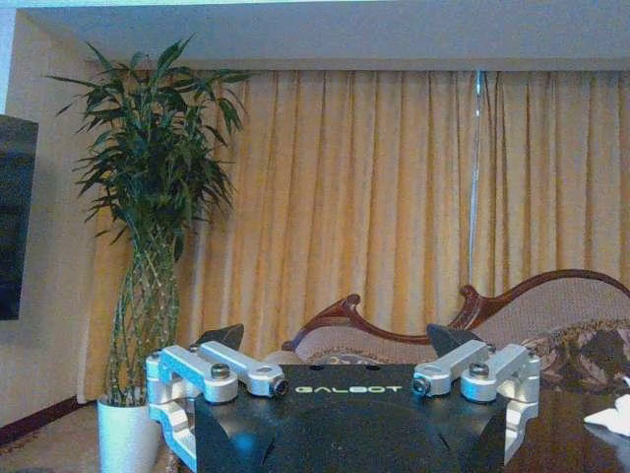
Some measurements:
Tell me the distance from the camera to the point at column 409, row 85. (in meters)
Roughly 2.54 m
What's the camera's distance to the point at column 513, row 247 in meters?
Roughly 2.40 m
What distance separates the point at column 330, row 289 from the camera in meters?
Roughly 2.48 m
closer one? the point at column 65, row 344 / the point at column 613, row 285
The point at column 613, row 285
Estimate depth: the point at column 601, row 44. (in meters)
Roughly 2.08 m
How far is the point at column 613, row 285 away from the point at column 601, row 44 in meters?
Roughly 1.30 m
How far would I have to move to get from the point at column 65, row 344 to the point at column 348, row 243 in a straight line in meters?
Roughly 1.91 m
